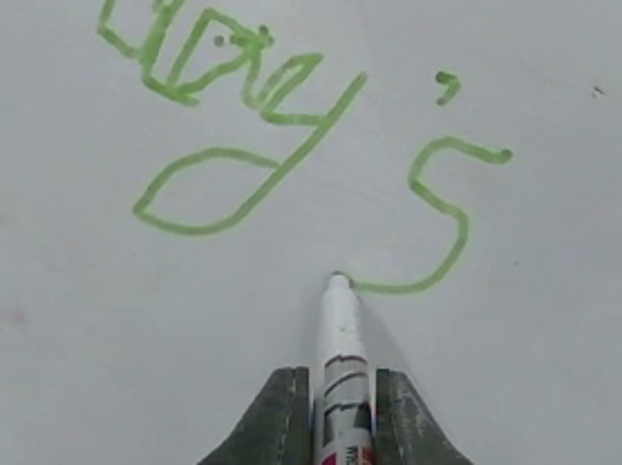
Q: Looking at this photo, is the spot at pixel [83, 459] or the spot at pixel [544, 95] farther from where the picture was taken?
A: spot at pixel [83, 459]
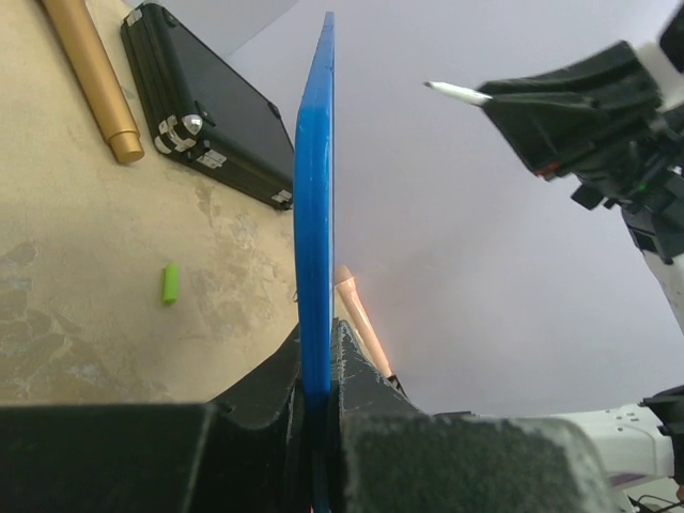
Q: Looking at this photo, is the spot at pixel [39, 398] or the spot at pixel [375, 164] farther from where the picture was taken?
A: spot at pixel [375, 164]
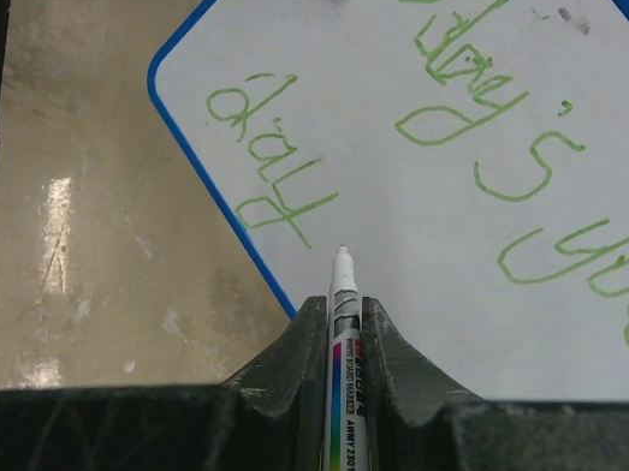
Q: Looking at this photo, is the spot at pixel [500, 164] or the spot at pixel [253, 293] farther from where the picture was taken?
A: spot at pixel [253, 293]
